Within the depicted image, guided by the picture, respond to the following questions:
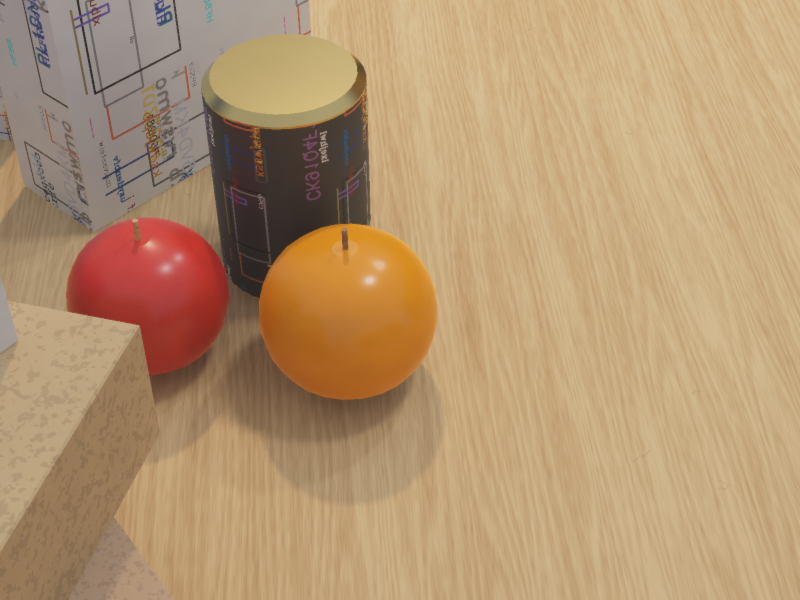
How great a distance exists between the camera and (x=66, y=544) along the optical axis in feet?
1.45

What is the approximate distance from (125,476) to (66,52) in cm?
23.5

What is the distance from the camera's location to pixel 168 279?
572 millimetres

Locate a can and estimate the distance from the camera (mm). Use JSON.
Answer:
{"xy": [284, 147], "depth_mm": 580}

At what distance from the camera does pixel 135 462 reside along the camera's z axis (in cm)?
48.7

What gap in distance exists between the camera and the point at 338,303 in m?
0.55

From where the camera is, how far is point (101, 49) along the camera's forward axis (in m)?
0.64

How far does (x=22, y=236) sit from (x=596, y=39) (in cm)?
36.6

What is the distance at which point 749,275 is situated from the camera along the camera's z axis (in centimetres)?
66.0

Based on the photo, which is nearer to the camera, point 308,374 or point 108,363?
point 108,363

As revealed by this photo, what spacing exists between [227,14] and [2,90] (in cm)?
12.0

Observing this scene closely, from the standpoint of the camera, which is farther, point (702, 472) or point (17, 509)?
point (702, 472)

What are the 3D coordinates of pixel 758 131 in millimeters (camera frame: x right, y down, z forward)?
(201, -94, 752)

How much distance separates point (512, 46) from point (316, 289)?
323 mm

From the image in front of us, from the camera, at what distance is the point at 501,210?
70.1 centimetres

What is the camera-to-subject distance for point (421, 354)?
0.58 metres

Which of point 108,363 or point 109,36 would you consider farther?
point 109,36

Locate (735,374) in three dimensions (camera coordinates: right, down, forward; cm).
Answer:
(15.2, 3.4, 61.0)
